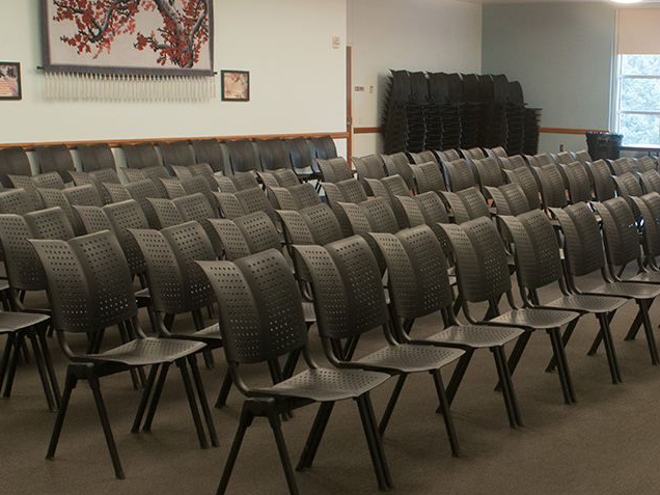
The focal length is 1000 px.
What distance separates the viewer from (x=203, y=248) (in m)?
5.61

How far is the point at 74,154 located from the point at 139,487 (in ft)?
25.9

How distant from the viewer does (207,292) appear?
526cm

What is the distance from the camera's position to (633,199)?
267 inches

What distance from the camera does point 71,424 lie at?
5.27 m

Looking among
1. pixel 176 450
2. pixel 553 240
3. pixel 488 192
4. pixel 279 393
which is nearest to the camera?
pixel 279 393

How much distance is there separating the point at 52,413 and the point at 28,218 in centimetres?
110

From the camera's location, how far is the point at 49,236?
587cm

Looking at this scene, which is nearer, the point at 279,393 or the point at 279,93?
the point at 279,393

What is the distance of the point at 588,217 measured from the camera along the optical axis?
6038 millimetres

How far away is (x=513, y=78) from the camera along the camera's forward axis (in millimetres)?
18613

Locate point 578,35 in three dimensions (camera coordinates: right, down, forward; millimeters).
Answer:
(4522, -3877, 17730)

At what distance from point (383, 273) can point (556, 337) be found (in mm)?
1078

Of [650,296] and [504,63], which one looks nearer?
[650,296]

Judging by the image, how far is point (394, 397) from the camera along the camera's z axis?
470 centimetres

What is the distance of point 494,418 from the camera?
5083 millimetres

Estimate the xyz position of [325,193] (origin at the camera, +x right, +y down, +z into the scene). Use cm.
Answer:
(-2, -43, 811)

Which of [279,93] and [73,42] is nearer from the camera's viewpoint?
[73,42]

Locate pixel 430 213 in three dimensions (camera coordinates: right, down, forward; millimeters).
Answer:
(708, -241, 6966)

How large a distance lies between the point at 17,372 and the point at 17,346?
0.59 meters

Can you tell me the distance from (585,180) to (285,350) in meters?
5.85

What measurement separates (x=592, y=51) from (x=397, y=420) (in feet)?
46.0

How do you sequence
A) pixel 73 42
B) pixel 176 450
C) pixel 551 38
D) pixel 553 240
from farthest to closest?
1. pixel 551 38
2. pixel 73 42
3. pixel 553 240
4. pixel 176 450
